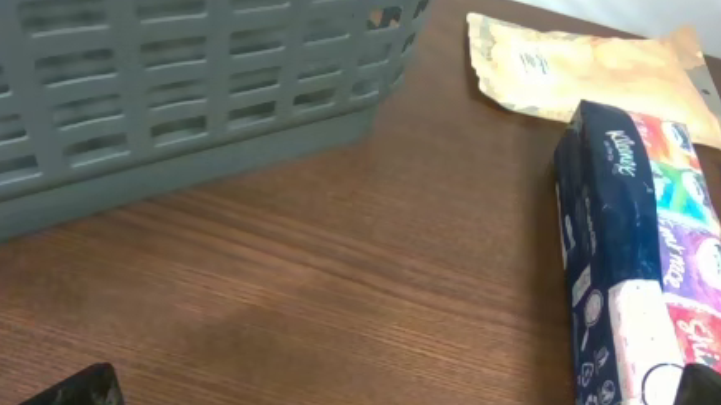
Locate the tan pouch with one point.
x=587, y=65

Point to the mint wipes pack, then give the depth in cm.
No mint wipes pack in view, so I can't say.

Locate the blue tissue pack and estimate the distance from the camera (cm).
x=637, y=296, 22.8 cm

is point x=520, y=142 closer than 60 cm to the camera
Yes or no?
yes

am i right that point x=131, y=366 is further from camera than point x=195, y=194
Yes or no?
no

